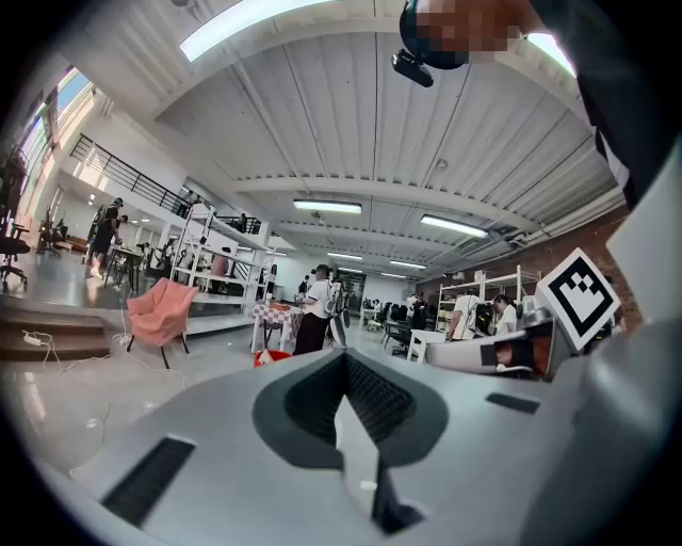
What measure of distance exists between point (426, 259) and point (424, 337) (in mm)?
3684

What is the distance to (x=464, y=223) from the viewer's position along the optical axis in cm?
211.8

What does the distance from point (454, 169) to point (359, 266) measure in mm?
4046

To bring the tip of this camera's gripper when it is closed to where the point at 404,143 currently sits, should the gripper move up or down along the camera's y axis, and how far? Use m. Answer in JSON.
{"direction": "up", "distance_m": 1.475}

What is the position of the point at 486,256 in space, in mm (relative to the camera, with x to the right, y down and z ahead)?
(4020, -429, 3569)

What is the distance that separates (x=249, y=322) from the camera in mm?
2984

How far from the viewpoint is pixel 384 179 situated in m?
2.10

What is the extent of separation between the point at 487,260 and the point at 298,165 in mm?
5215

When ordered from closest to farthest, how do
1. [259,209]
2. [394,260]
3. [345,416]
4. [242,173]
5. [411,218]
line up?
[345,416], [242,173], [411,218], [259,209], [394,260]

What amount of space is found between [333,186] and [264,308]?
203.3 centimetres

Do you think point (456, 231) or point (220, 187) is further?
point (456, 231)

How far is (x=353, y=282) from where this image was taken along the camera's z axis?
18.077ft

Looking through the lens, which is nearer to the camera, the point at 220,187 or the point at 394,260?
the point at 220,187

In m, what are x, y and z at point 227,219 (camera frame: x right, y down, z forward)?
(-5.560, -2.572, 6.654)

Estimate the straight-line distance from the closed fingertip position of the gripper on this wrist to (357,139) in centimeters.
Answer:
209.1

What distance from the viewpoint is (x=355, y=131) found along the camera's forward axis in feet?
4.62

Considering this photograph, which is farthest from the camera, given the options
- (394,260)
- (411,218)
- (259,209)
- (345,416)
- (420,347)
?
(394,260)

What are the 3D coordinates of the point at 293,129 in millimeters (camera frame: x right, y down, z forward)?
(-553, -1636, 1444)

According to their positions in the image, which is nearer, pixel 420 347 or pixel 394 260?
pixel 420 347

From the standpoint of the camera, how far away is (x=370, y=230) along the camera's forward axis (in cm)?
397.9

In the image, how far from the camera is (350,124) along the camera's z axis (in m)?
1.32

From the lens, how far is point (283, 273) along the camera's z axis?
5.23 m

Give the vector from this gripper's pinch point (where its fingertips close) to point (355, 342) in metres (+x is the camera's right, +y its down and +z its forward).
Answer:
(0.318, 1.655, 3.554)

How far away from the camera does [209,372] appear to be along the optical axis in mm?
1271

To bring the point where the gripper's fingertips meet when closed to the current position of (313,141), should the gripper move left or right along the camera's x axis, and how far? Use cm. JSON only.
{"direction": "left", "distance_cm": 34.5}

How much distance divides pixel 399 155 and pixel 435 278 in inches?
195.36

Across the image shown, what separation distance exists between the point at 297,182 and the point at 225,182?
4.886 feet
